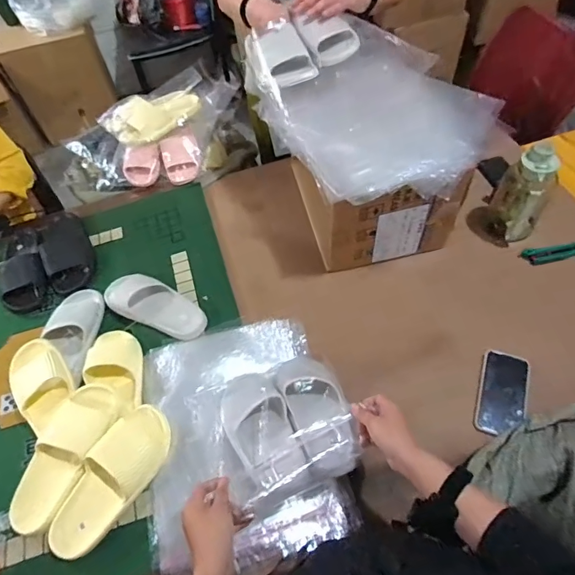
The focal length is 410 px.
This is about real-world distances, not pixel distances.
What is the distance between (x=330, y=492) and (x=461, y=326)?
0.440 meters

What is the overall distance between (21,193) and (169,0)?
140.1 centimetres

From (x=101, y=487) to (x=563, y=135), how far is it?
1.406 m

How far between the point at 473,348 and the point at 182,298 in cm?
60.0

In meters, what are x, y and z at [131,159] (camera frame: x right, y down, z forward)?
(-0.412, -0.337, 1.091)

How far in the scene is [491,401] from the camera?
74.2 cm

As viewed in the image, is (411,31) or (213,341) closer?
(213,341)

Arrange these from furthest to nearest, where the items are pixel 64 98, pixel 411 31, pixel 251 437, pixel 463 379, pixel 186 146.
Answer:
pixel 64 98, pixel 411 31, pixel 186 146, pixel 463 379, pixel 251 437

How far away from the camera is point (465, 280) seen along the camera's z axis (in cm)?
92.2

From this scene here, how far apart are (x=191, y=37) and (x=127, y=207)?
1.443 metres

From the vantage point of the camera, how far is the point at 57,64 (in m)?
1.937

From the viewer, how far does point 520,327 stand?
0.845 metres

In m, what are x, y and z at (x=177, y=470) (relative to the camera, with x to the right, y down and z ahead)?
(-0.186, 0.309, 0.697)

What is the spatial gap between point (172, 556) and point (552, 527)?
583 mm

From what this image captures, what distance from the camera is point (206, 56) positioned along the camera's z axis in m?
2.143

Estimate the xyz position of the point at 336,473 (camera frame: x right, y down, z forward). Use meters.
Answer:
(0.073, 0.277, 0.615)

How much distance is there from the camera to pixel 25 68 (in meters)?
1.888

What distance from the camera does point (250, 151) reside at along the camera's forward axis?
1.230 m

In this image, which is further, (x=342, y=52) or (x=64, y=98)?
(x=64, y=98)

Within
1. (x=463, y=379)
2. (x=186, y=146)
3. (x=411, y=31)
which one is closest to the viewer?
(x=463, y=379)

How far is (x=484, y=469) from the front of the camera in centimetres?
65.7

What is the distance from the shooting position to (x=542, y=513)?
2.102ft

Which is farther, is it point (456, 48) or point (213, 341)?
point (456, 48)
